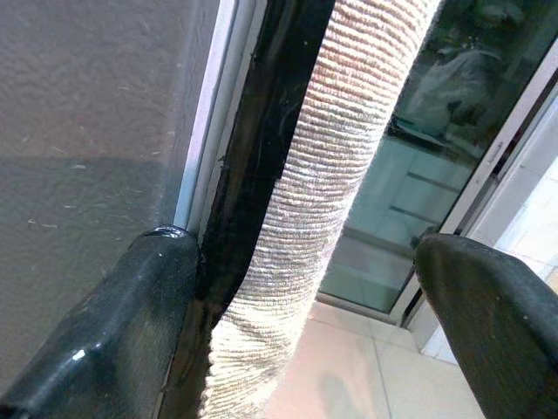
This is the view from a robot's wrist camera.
dist the spot at pixel (230, 392) to the spot at pixel (259, 304) in millimetres?
approx. 29 mm

Along the viewing direction, how far away is the spot at pixel (230, 392) in millimetres?
approx. 101 mm

is the camera less than 190 mm away from the spot at pixel (190, 376)
yes

how far apart the spot at pixel (85, 17) and the spot at pixel (194, 170)
Use millimetres.
approx. 39 mm

How far does the camera sit from the spot at pixel (259, 304) in millimetres?
approx. 93 mm

Tell which is farther away: the spot at pixel (85, 17) or the spot at pixel (206, 307).
the spot at pixel (206, 307)

